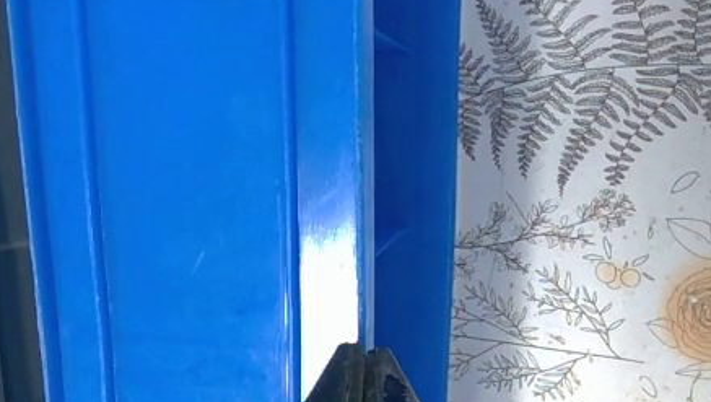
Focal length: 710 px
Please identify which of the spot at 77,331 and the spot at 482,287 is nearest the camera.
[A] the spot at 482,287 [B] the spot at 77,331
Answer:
[B] the spot at 77,331
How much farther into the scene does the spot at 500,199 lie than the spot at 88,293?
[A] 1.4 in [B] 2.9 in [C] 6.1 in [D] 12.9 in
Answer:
[C] 6.1 in
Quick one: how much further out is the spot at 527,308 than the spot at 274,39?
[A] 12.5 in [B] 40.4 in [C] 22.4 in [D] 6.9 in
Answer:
[D] 6.9 in
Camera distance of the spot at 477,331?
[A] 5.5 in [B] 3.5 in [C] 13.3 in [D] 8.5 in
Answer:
[C] 13.3 in
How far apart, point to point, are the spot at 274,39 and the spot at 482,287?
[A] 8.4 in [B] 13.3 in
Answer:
[A] 8.4 in
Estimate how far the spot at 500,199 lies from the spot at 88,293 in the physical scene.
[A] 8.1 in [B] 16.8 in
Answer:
[A] 8.1 in
